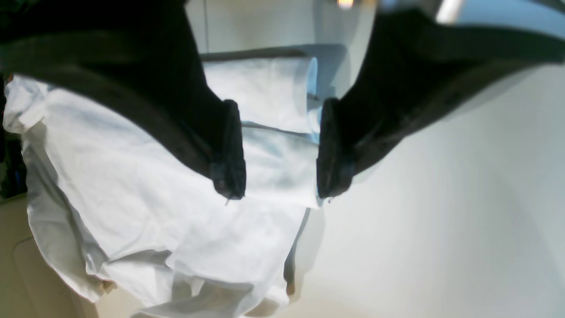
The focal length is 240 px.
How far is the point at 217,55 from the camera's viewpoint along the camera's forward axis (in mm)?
196

